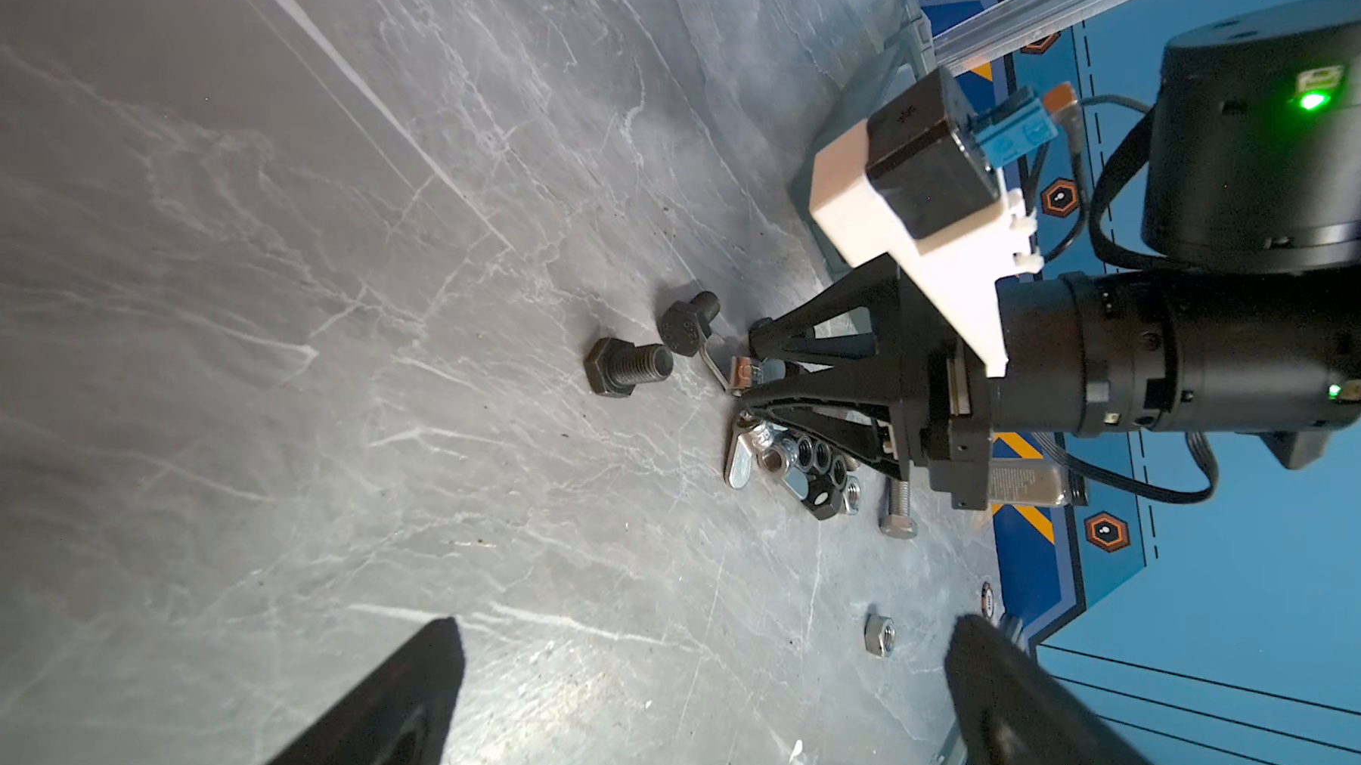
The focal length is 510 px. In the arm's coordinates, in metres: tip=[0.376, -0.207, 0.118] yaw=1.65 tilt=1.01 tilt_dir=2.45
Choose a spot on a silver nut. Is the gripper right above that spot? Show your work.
Silver nut: at (879, 624)
Where the gripper would land: (457, 573)
Error right in the picture ≈ 0.301 m
Error up in the picture ≈ -0.077 m
Picture right, in the arm's axes = (cos(yaw), sin(yaw)) = (cos(1.65), sin(1.65)) = (-0.079, 0.997)
Picture up, in the arm's axes = (-sin(yaw), cos(yaw)) = (-0.997, -0.079)
Move = error right × picture right + error up × picture up = 0.301 × (-0.079, 0.997) + (-0.077) × (-0.997, -0.079) = (0.053, 0.306) m
Target = tip + move = (0.376, -0.207) + (0.053, 0.306) = (0.429, 0.099) m
Length of the move = √(0.053² + 0.306²) = 0.311 m
Lined up (within 0.02 m)? 0.311 ≥ 0.02, so no
